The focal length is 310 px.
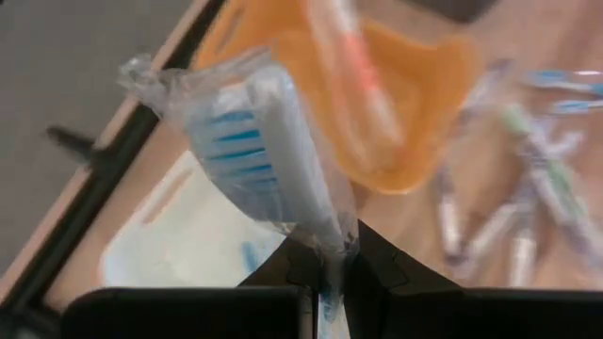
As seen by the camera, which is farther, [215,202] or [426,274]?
[215,202]

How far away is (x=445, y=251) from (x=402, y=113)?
142 mm

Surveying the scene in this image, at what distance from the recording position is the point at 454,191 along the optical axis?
301 mm

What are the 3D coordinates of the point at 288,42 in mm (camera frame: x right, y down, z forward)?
(-16, -137, 322)

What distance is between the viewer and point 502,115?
1.022ft

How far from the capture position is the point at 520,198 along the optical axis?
0.955ft

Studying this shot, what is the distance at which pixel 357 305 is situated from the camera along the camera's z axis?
0.245ft

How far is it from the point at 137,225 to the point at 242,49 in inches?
7.12

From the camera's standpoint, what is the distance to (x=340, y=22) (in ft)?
0.869

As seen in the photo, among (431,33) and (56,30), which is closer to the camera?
(431,33)

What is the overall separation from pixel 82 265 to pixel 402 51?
1.218 feet

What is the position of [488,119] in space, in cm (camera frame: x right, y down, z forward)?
(19.0, -5.5, 31.1)

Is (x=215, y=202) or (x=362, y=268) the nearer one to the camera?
(x=362, y=268)

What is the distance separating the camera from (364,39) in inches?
10.81

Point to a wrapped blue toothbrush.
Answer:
(259,154)

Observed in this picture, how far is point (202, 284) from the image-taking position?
0.956 ft

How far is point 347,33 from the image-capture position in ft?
0.873

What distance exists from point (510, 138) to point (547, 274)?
0.443 feet
